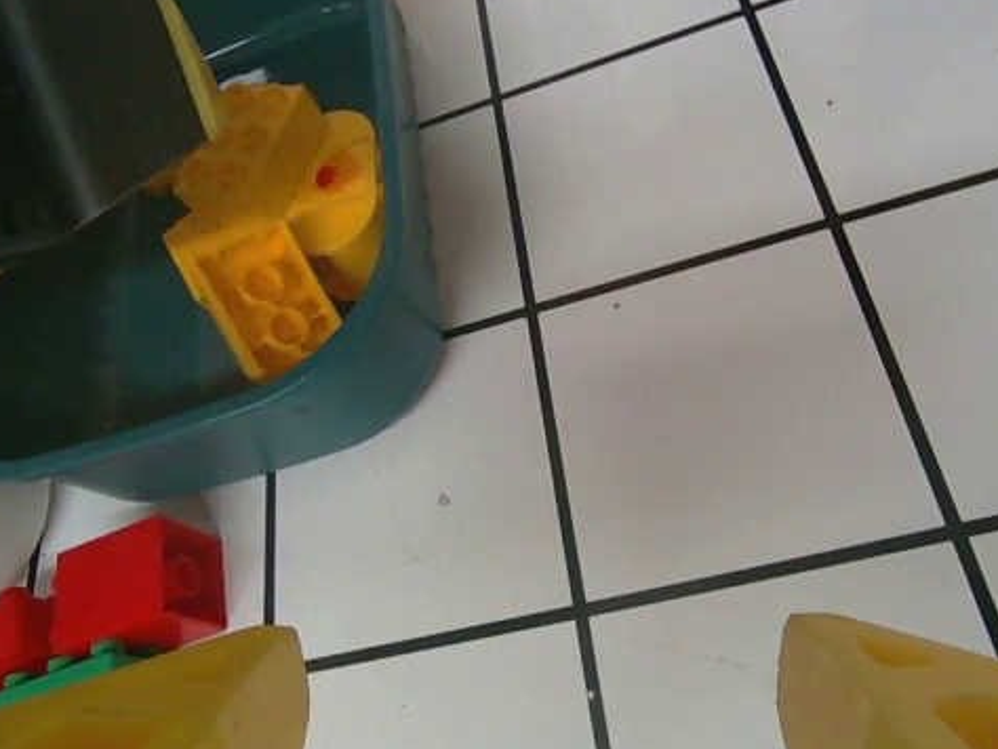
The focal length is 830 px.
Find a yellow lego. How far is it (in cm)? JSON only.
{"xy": [247, 268], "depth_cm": 27.9}
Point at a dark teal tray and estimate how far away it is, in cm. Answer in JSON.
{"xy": [83, 371], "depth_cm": 31.0}
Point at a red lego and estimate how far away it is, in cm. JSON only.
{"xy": [144, 583], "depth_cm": 24.4}
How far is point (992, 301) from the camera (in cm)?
23.1
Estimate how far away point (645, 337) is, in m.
0.261
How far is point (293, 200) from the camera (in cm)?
28.7
